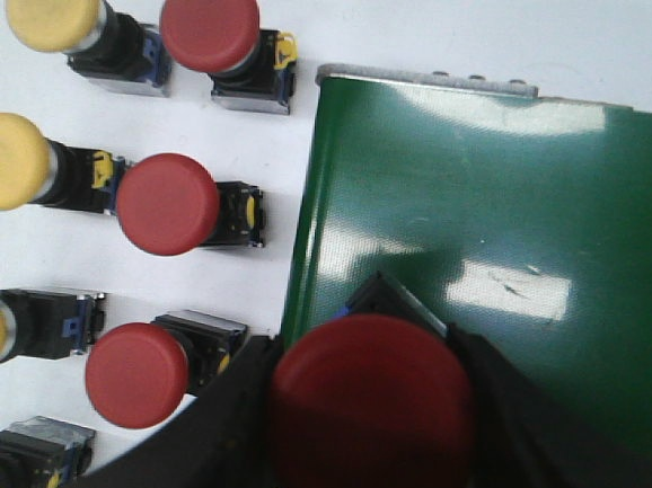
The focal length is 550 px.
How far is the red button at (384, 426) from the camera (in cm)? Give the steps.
True size ≈ 3.6 cm
Opposite edges: (269, 426), (474, 426)
Apparent size = 474 - 269 = 205 px
Depth = focal length * true size / apparent size = 550 * 3.6 / 205 = 9.7 cm
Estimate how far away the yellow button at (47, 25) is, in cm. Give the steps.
True size ≈ 3.2 cm
Opposite edges: (10, 25), (95, 25)
Apparent size = 95 - 10 = 85 px
Depth = focal length * true size / apparent size = 550 * 3.2 / 85 = 20.7 cm
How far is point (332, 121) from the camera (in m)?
0.20
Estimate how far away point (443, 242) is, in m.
0.20
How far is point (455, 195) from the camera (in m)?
0.20
